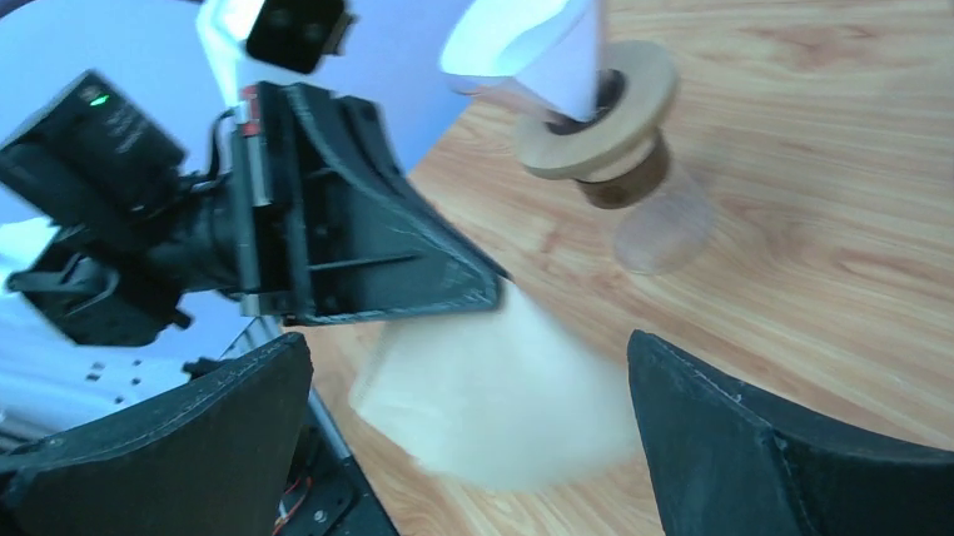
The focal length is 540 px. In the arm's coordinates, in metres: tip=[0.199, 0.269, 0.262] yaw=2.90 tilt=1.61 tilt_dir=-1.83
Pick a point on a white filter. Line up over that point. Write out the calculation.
White filter: at (488, 391)
Where the gripper would land: (540, 423)
Gap right in the picture ≈ -0.018 m
Gap up in the picture ≈ 0.016 m
Picture right, in the arm's axes = (cos(yaw), sin(yaw)) = (cos(2.90), sin(2.90)) = (-0.971, 0.239)
Picture up, in the arm's axes = (-sin(yaw), cos(yaw)) = (-0.239, -0.971)
Move = gap right × picture right + gap up × picture up = -0.018 × (-0.971, 0.239) + 0.016 × (-0.239, -0.971) = (0.014, -0.020) m
Goal = tip + move = (0.199, 0.269) + (0.014, -0.020) = (0.213, 0.249) m
Length of the move = √(0.014² + (-0.020)²) = 0.024 m
Already lined up (within 0.02 m)? 0.024 ≥ 0.02, so no
